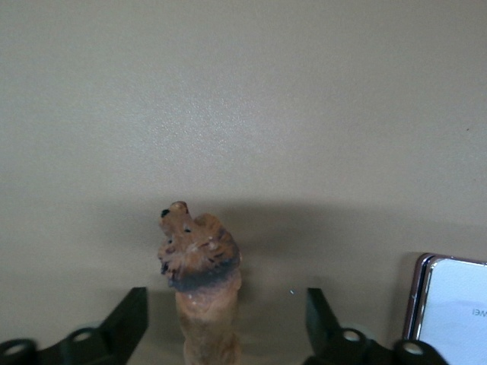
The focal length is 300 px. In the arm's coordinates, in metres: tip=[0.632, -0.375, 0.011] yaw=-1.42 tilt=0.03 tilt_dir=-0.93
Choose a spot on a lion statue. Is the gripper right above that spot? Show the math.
Lion statue: at (201, 286)
Where the gripper would land: (227, 297)
Error right in the image ≈ -0.008 m
Error up in the image ≈ 0.025 m
Image right, in the arm's axes = (cos(yaw), sin(yaw)) = (cos(-1.42), sin(-1.42)) = (0.150, -0.989)
Image up, in the arm's axes = (-sin(yaw), cos(yaw)) = (0.989, 0.150)
Move = error right * image right + error up * image up = -0.008 * (0.150, -0.989) + 0.025 * (0.989, 0.150) = (0.024, 0.012) m
Target = tip + move = (0.632, -0.375) + (0.024, 0.012) = (0.656, -0.363) m
Distance to move = sqrt(0.024^2 + 0.012^2) = 0.027 m
Lined up (within 0.02 m)? 0.027 >= 0.02, so no
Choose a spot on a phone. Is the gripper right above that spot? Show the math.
Phone: at (448, 311)
Where the gripper would land: (227, 297)
Error right in the image ≈ 0.136 m
Error up in the image ≈ -0.021 m
Image right, in the arm's axes = (cos(yaw), sin(yaw)) = (cos(-1.42), sin(-1.42)) = (0.150, -0.989)
Image up, in the arm's axes = (-sin(yaw), cos(yaw)) = (0.989, 0.150)
Move = error right * image right + error up * image up = 0.136 * (0.150, -0.989) + (-0.021) * (0.989, 0.150) = (0.000, -0.138) m
Target = tip + move = (0.632, -0.375) + (0.000, -0.138) = (0.632, -0.513) m
Distance to move = sqrt(0.000^2 + (-0.138)^2) = 0.138 m
Lined up (within 0.02 m)? 0.138 >= 0.02, so no
